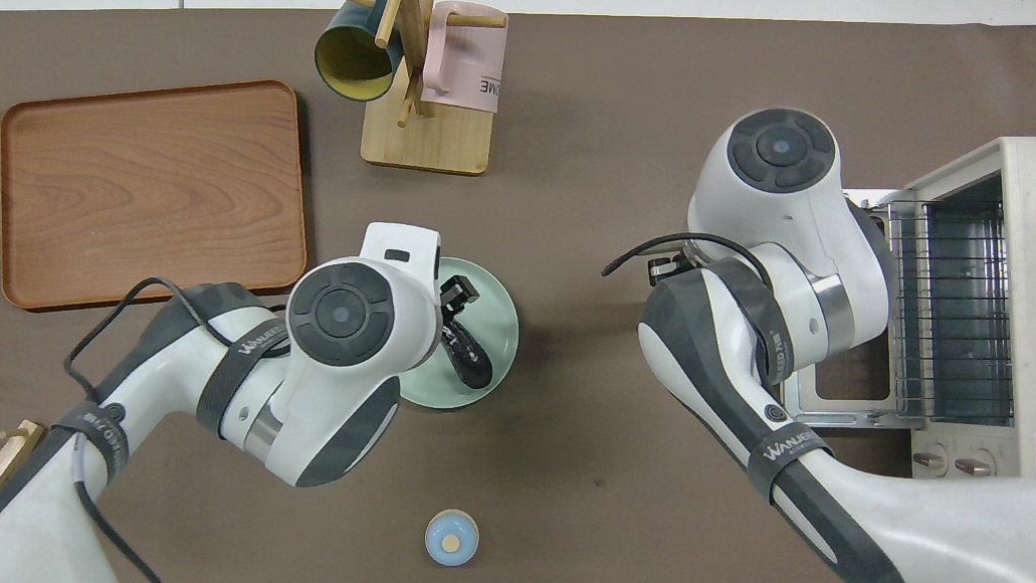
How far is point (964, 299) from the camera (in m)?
0.832
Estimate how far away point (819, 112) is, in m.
0.879
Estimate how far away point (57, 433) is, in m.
0.423
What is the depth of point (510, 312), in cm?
84.3
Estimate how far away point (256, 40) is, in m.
0.883
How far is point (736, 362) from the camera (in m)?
0.475
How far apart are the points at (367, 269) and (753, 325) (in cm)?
26.8
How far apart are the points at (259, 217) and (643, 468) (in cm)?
56.4
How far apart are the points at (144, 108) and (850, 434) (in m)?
0.971
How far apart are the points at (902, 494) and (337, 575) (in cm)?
62.8
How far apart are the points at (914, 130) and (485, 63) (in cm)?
58.5
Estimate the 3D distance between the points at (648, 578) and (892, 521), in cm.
48.4
